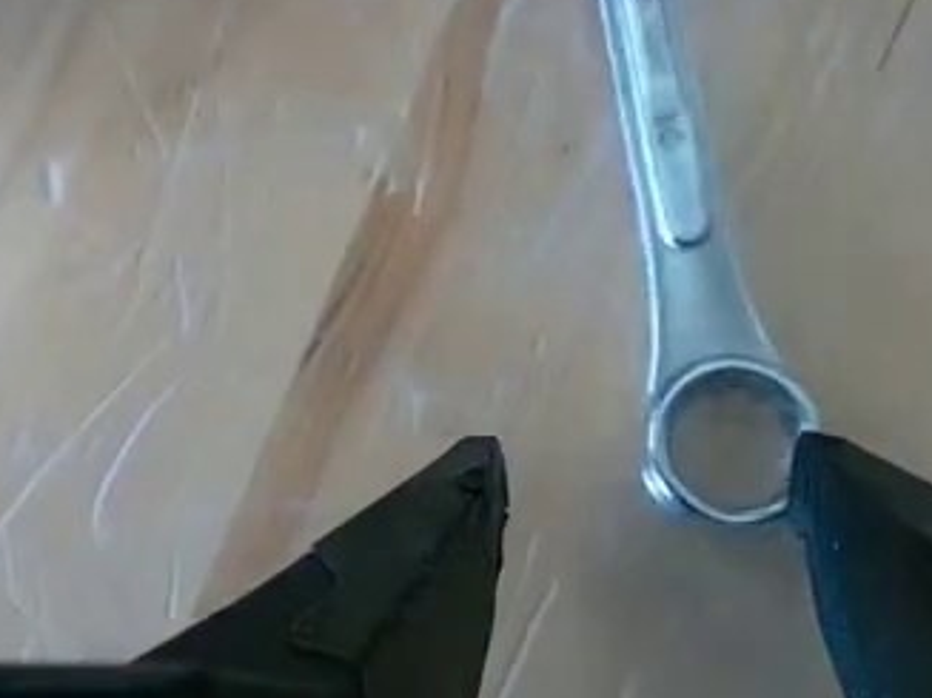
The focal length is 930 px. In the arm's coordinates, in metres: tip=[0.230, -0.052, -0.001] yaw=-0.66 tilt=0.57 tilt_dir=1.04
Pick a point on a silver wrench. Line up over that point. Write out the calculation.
Silver wrench: at (716, 366)
Going straight down, the gripper lands at: (664, 481)
Error right in the image ≈ 0.006 m
Error up in the image ≈ 0.015 m
Image right, in the arm's axes = (cos(yaw), sin(yaw)) = (cos(-0.66), sin(-0.66)) = (0.790, -0.613)
Image up, in the arm's axes = (-sin(yaw), cos(yaw)) = (0.613, 0.790)
Move = error right × image right + error up × image up = 0.006 × (0.790, -0.613) + 0.015 × (0.613, 0.790) = (0.014, 0.008) m
Target = tip + move = (0.230, -0.052) + (0.014, 0.008) = (0.244, -0.044) m
Distance to move = √(0.014² + 0.008²) = 0.016 m
Lined up already (within 0.02 m)? 0.016 < 0.02, so yes
